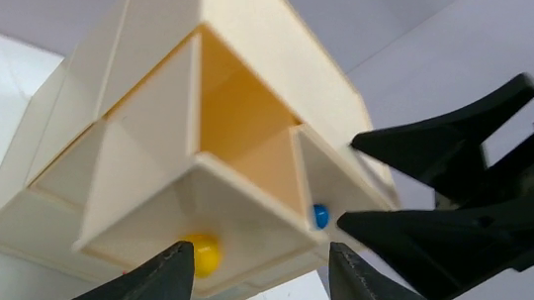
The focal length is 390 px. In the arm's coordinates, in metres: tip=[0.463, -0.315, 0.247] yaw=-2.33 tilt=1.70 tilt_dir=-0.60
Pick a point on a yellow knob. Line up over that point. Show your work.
Yellow knob: at (207, 251)
Going straight down, the gripper lands at: (219, 273)
Offset right in the picture ≈ -0.010 m
Offset up in the picture ≈ 0.003 m
Picture right, in the arm's axes = (cos(yaw), sin(yaw)) = (cos(-2.33), sin(-2.33)) = (-0.688, -0.725)
Picture up, in the arm's axes = (-sin(yaw), cos(yaw)) = (0.725, -0.688)
Move = offset right * picture right + offset up * picture up = -0.010 * (-0.688, -0.725) + 0.003 * (0.725, -0.688) = (0.009, 0.005) m
New position = tip + move = (0.463, -0.315) + (0.009, 0.005) = (0.472, -0.310) m
Length of the move = sqrt(0.009^2 + 0.005^2) = 0.010 m
Lined up before the move (within 0.02 m)? 0.010 < 0.02, so yes
